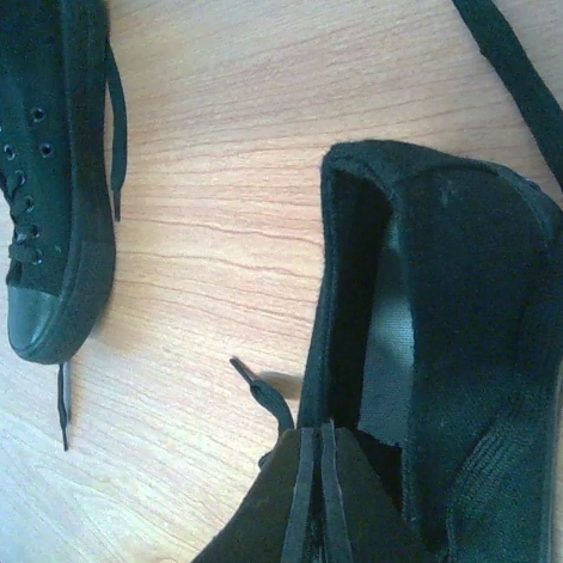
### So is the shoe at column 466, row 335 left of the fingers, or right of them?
right

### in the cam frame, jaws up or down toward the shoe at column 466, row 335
up

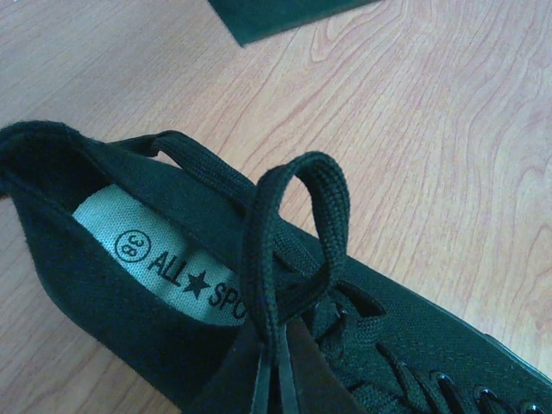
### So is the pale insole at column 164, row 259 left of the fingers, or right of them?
left

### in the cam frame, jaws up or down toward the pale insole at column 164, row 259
up

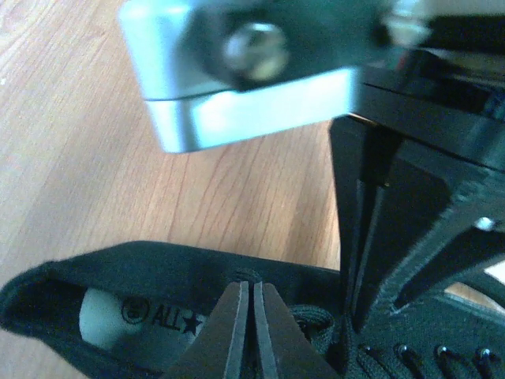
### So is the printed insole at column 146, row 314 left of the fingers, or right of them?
left

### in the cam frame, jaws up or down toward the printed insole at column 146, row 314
down

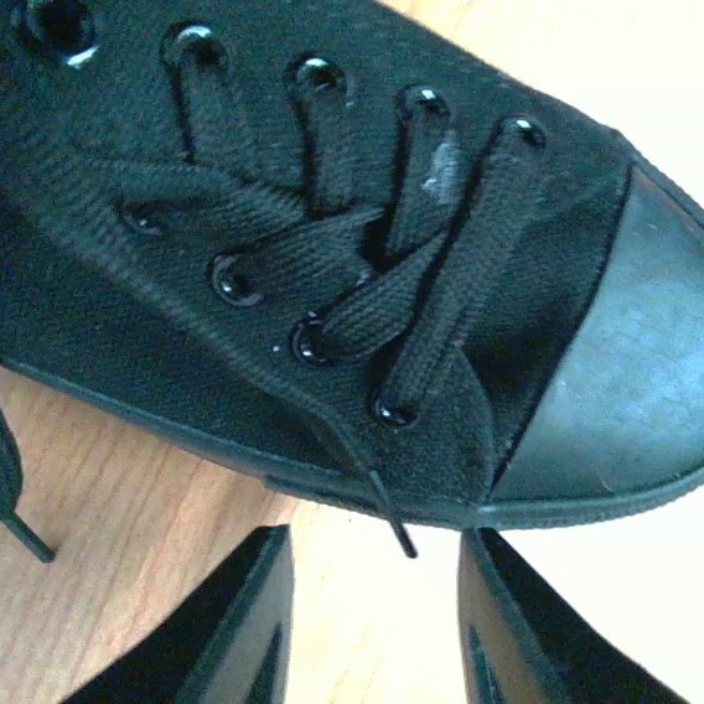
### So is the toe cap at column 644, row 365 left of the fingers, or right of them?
right

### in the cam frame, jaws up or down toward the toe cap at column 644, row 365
up

